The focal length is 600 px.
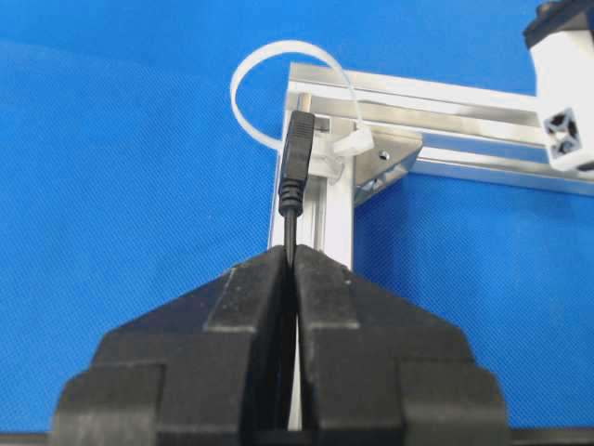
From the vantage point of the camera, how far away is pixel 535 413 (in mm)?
219

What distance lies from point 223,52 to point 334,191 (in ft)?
0.385

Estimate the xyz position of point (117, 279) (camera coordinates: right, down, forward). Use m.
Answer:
(-0.066, 0.018, 0.228)

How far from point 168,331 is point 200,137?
188mm

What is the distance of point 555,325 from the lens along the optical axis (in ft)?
0.786

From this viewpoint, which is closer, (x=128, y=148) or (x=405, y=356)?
(x=405, y=356)

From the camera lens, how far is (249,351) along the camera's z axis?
89mm

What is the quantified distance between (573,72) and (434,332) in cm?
8.0

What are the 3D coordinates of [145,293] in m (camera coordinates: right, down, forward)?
(-0.056, 0.023, 0.227)

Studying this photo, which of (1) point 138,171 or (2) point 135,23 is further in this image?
(2) point 135,23

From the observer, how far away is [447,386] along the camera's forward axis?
7.9 cm

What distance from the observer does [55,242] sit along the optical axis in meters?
0.234

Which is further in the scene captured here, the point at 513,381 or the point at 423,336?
the point at 513,381

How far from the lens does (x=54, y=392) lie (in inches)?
8.02

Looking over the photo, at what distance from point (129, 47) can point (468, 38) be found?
7.05 inches

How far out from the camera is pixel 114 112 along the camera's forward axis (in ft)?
0.892

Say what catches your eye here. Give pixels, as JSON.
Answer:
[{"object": "wire", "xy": [295, 158]}]

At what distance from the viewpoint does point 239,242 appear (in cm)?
24.4
